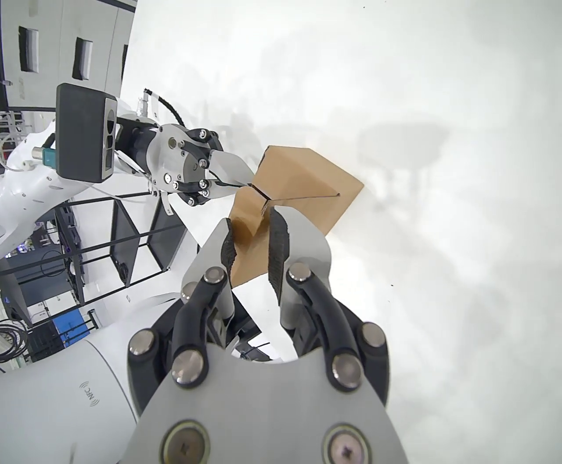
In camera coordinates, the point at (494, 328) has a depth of 7.2 inches.
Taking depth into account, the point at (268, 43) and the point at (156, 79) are 10.4 inches apart.
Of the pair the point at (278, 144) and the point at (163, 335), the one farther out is the point at (278, 144).
